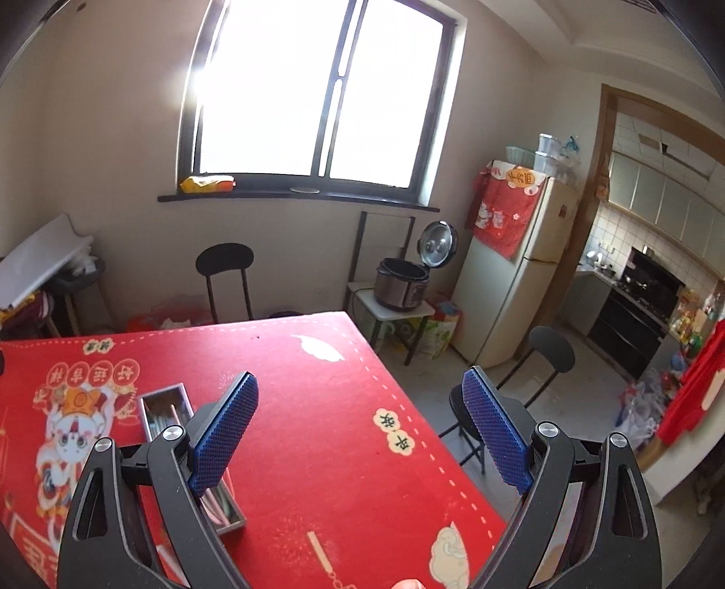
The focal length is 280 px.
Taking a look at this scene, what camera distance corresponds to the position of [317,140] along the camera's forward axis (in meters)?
1.276

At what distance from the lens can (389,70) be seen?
118.9cm

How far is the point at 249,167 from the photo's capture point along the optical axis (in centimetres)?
121.6

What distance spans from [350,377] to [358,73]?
1.501 m

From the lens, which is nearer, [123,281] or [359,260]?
[123,281]

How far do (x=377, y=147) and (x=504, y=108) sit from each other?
1044 millimetres

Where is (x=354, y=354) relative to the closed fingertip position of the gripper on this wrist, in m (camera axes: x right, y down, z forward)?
(-0.009, 0.090, 0.539)

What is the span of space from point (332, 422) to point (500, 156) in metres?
2.035

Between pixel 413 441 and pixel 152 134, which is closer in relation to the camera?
pixel 413 441

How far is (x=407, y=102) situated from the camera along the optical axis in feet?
4.462

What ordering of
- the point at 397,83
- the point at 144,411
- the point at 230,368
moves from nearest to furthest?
the point at 144,411 → the point at 230,368 → the point at 397,83

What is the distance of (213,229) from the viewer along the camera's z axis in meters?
1.154

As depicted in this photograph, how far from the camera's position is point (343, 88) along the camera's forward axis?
3.752ft

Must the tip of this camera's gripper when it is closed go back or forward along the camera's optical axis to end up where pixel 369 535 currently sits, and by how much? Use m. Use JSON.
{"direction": "forward", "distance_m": 0.177}

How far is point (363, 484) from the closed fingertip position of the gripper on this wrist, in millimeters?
366

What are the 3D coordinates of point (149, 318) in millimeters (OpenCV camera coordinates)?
(-995, 83, 1073)

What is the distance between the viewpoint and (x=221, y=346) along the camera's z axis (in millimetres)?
595

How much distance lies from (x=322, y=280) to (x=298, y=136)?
32.14 inches

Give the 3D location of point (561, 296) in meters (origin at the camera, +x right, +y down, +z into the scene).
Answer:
(1.598, -0.038, 1.771)

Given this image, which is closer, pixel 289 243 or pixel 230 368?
pixel 230 368

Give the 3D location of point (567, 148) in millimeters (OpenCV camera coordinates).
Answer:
(1263, -920, 1136)

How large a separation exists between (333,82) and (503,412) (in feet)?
5.131

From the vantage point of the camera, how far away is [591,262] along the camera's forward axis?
256.4 centimetres

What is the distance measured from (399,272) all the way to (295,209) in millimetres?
648

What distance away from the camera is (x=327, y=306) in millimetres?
1726

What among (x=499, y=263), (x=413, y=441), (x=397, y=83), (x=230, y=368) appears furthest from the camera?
(x=499, y=263)

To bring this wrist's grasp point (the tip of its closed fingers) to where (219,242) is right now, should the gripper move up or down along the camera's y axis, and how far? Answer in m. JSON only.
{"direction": "up", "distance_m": 0.316}
